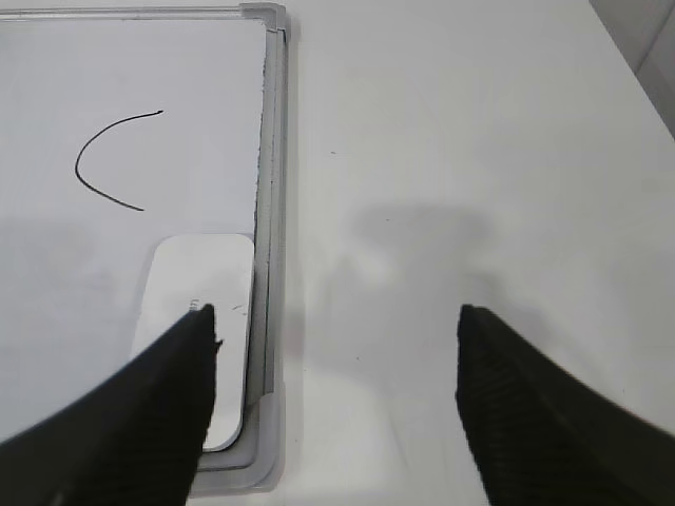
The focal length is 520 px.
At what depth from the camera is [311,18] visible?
53.3 centimetres

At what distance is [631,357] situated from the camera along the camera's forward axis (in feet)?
1.068

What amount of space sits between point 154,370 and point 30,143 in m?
0.395

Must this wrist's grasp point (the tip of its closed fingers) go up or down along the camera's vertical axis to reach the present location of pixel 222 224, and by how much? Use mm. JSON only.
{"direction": "up", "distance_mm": 32}

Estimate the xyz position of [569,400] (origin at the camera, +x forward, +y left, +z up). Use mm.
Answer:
(81, -35, -26)

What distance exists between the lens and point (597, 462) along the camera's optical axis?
0.212ft

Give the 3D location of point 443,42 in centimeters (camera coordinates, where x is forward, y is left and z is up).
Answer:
(51.4, -10.2, 18.9)

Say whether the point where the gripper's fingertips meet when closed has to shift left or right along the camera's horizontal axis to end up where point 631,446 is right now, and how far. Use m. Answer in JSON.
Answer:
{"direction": "right", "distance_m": 0.039}

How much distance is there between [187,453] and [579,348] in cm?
29.3

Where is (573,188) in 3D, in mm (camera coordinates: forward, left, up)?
(407, -182, 36)

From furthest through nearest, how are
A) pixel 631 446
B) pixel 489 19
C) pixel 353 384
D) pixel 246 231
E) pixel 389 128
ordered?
pixel 489 19 > pixel 389 128 > pixel 246 231 > pixel 353 384 > pixel 631 446

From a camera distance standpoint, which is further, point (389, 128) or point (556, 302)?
point (389, 128)

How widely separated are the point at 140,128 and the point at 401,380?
28.5cm

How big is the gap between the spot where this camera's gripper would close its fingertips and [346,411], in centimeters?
19.8

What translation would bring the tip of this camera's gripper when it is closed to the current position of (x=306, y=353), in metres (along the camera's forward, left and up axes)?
(0.202, 0.020, -0.049)

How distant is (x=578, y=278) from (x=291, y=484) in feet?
0.756

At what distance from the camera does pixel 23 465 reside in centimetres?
6.3

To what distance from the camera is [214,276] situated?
0.310m

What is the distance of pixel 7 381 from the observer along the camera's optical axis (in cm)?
30.0

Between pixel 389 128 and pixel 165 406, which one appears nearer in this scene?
pixel 165 406

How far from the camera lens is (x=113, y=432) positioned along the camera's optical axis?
2.80 inches

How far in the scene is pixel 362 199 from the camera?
1.299 feet

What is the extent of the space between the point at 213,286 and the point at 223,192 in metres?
0.102

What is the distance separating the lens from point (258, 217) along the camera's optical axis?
1.218 feet

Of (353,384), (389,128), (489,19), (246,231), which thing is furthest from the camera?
(489,19)

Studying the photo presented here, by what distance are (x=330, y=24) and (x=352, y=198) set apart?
22.8 cm
